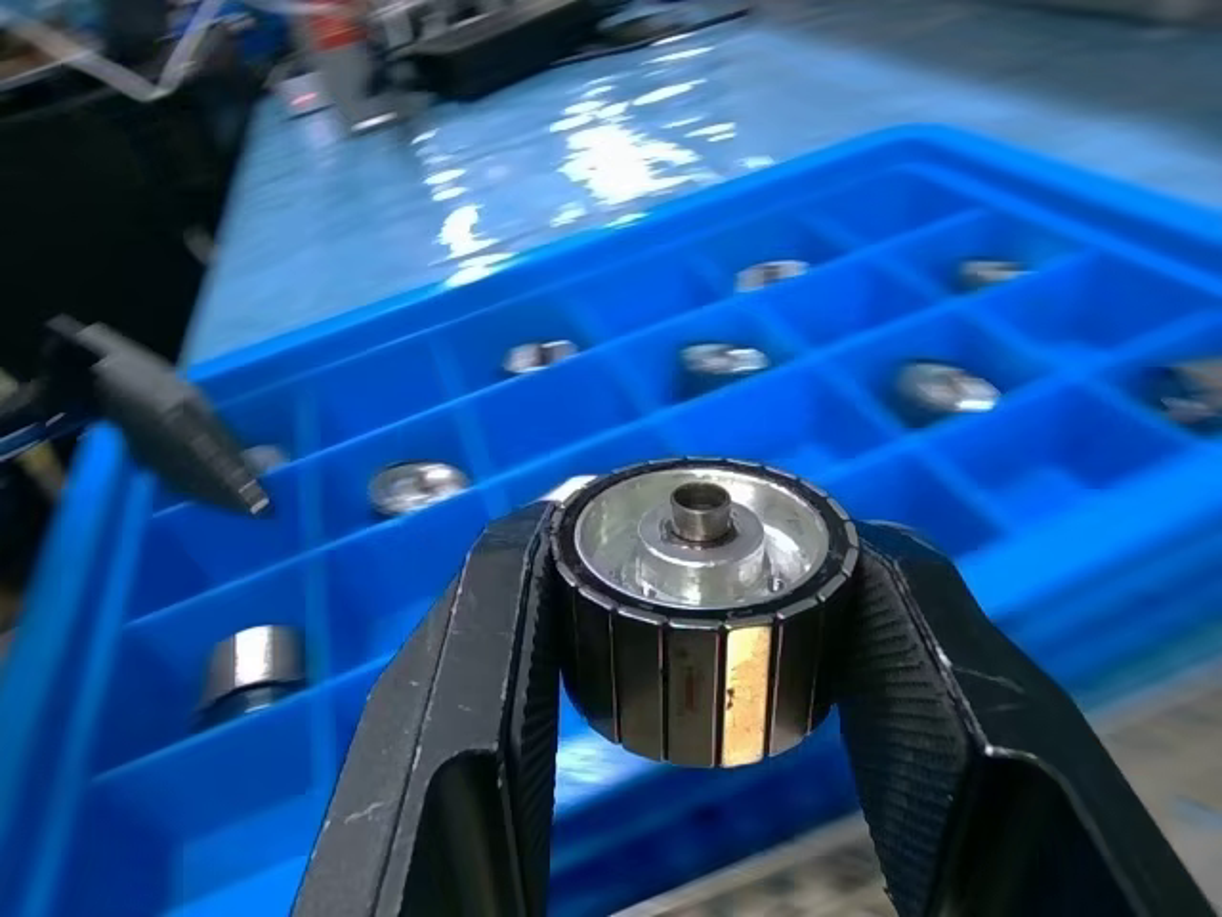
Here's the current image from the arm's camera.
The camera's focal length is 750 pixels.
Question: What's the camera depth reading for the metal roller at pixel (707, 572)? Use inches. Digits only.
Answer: 3.1

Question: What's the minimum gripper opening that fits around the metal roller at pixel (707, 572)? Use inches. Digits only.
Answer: 1.1

